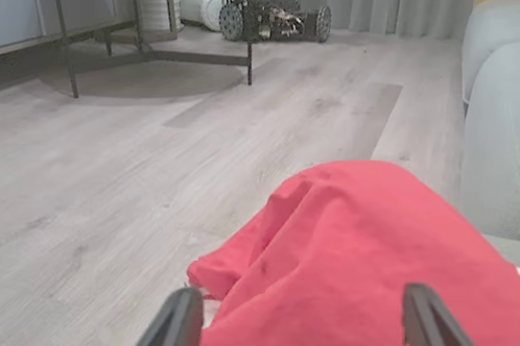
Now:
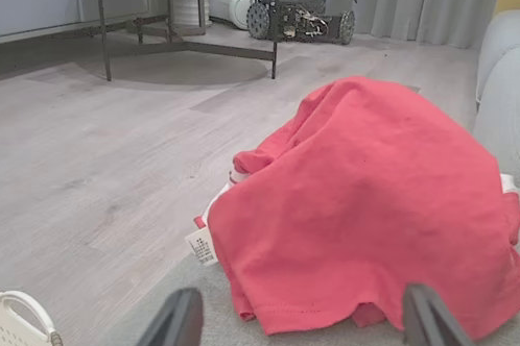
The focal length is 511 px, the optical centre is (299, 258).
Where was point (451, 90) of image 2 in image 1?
[435, 86]
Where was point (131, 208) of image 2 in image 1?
[100, 248]
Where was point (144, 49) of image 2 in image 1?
[112, 61]
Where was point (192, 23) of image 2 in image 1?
[162, 28]
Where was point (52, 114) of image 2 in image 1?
[15, 140]
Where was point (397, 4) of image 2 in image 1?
out of view
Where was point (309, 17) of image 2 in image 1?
[284, 15]
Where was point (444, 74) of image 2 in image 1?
[427, 69]
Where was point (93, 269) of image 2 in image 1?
[59, 326]
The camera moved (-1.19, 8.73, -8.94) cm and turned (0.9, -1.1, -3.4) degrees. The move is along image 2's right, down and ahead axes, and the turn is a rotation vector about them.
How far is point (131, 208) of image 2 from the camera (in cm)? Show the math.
In image 1: (100, 248)
Lens distortion: small
Without the rotation = (100, 248) rotated by (-0.9, 1.1, 3.4) degrees = (112, 245)
Shift in y = 245 - 208 = 37 px
Pixels from centre = 245 - 258 = -13 px
Depth = (focal length * move down - pixels from centre * move ahead) / shift = (511 * 8.73 - (-13) * (-8.94)) / 37 = (4461.03 - 116.22) / 37 = 4344.81 / 37 = 117.4 cm
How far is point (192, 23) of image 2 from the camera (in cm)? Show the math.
In image 1: (162, 28)
Lens distortion: small
Without the rotation = (162, 28) rotated by (-0.9, 1.1, 3.4) degrees = (187, 31)
Shift in y = 31 - 23 = 8 px, too small to triangulate
Depth ≈ 309.6 cm
